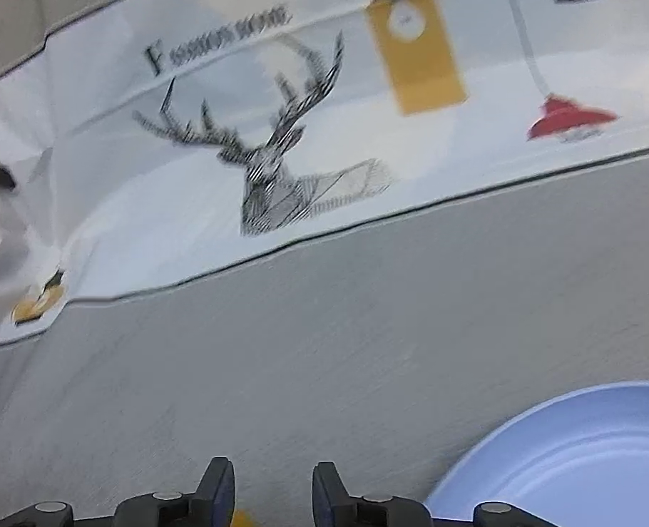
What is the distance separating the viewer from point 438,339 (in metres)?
0.278

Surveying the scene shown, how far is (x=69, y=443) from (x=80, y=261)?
197 millimetres

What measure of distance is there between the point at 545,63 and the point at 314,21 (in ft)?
0.661

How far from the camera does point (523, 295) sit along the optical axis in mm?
281

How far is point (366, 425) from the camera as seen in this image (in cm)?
25.4

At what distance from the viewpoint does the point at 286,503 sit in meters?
0.233

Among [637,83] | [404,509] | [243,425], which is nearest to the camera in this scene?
[404,509]

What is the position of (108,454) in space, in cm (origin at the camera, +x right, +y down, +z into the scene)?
(-12.6, 11.0, 28.1)

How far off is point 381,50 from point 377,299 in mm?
236

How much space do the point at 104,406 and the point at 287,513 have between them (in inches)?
5.87

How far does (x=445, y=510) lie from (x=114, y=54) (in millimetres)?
424

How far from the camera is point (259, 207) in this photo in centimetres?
42.0

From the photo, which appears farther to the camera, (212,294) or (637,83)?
(637,83)

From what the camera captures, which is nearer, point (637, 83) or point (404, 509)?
point (404, 509)

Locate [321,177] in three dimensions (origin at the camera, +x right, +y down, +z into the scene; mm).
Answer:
(-2, -68, 422)

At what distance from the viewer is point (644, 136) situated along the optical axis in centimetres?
34.4

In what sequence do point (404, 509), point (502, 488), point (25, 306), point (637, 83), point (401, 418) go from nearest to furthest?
point (404, 509)
point (502, 488)
point (401, 418)
point (637, 83)
point (25, 306)

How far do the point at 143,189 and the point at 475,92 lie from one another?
12.11 inches

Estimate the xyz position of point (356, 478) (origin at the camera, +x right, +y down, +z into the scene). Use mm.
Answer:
(16, 99, 235)

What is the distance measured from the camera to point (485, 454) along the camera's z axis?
7.84 inches

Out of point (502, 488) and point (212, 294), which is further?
point (212, 294)

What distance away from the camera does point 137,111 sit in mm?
445

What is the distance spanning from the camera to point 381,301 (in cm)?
30.9
